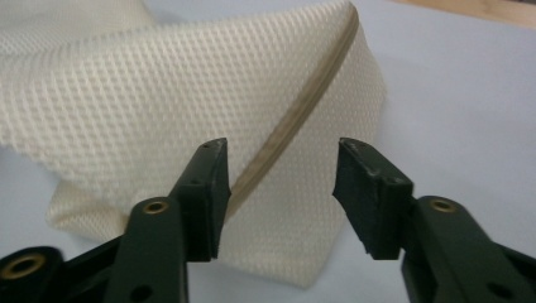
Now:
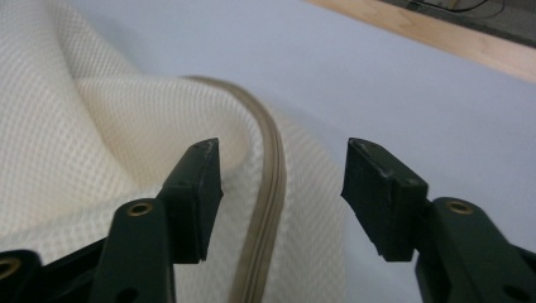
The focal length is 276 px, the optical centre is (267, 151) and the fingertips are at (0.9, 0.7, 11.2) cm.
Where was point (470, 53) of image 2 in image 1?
[475, 14]
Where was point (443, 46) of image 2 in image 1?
[449, 9]
